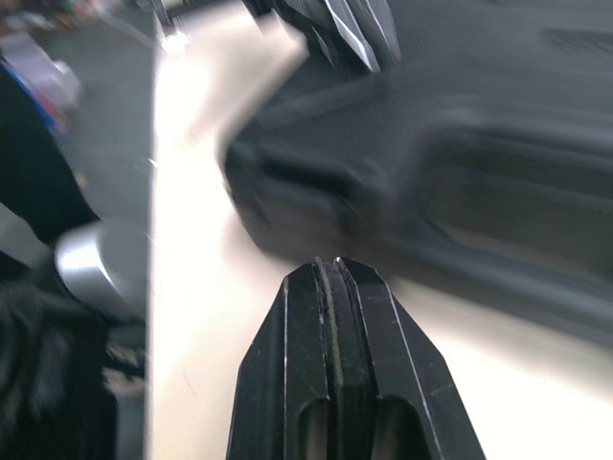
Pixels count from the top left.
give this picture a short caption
black gripper near a dark plastic case
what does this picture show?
it's a blurry close view of a black gripper over a light table, facing a large dark plastic object that looks like a case.
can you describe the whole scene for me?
a black gripper points in from the bottom of the frame over a pale tabletop, with a big dark plastic case-like object lying just beyond it. the left side looks past the table edge to a grey floor, with some dark shapes and a silvery rounded thing. most of it is blurry apart from the gripper.
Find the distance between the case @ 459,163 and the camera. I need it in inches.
approximately 4.7in
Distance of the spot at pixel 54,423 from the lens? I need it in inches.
approximately 9.7in
